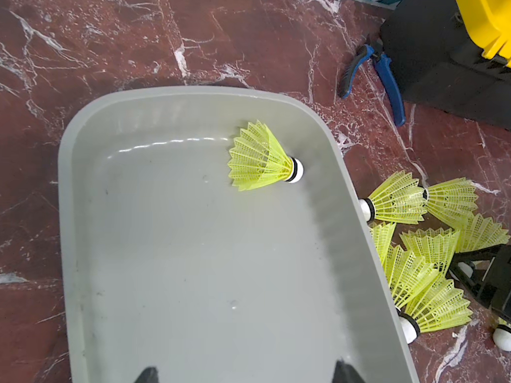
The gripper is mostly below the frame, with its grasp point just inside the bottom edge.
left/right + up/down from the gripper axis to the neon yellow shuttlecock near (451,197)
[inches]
The gripper should go 10.4 in right and 4.5 in down.
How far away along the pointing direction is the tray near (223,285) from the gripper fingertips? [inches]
Something like 6.9 in.
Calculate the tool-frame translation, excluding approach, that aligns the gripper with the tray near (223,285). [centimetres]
Aligning the claw with the tray near (223,285) in gripper coordinates takes 2.2 cm left and 12.5 cm down.
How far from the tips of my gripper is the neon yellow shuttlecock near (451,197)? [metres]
0.429 m in a straight line.
